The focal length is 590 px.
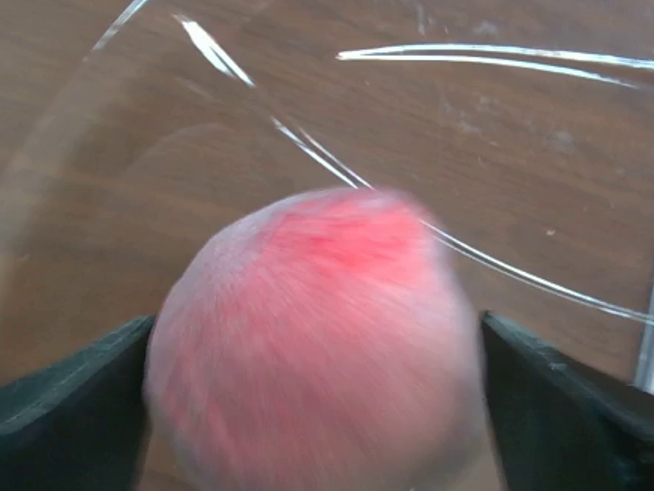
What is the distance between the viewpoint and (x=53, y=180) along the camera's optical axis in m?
0.229

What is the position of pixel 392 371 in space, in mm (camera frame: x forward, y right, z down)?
(140, 15, 30)

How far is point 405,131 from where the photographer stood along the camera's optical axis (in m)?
0.260

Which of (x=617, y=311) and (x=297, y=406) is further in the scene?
(x=617, y=311)

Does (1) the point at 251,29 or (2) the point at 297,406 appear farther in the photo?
(1) the point at 251,29

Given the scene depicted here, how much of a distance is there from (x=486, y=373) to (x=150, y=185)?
0.506 feet

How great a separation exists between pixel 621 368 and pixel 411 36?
0.598 feet

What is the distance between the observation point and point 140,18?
0.781 feet

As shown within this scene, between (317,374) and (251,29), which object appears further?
(251,29)

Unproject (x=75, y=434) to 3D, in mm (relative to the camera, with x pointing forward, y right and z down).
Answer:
(98, -43, 32)

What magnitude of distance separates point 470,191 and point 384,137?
46 mm

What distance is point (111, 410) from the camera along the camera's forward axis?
115 millimetres

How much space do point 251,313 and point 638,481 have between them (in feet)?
0.294

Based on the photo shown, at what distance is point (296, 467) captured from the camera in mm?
134

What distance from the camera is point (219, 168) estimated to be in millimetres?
242

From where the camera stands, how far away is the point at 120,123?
0.235 metres

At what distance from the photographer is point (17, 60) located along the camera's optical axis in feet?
0.747

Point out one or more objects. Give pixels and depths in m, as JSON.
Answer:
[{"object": "blurred pink-red toy fruit", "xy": [311, 353], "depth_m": 0.138}]
